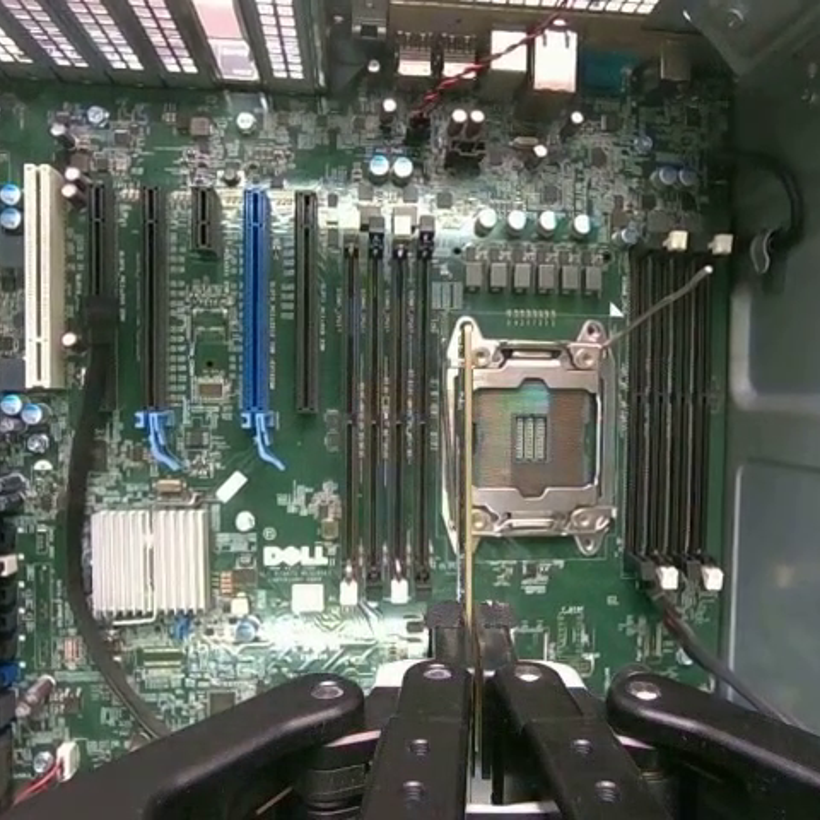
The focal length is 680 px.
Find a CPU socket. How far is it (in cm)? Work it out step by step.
Position in the image: (542, 397)
Edge pixels: (525, 537), (531, 340)
Size in the image = √((531 − 525)² + (537 − 340)²) = 197 px
Real size ≈ 8.5 cm
Distance = focal length × real size ÷ size in the image = 680 × 8.5 ÷ 197 = 29.3 cm
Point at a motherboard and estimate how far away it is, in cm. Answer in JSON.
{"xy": [352, 291], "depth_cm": 28.2}
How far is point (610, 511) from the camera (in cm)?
29.5
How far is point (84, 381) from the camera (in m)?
0.255
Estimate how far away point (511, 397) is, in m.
0.290
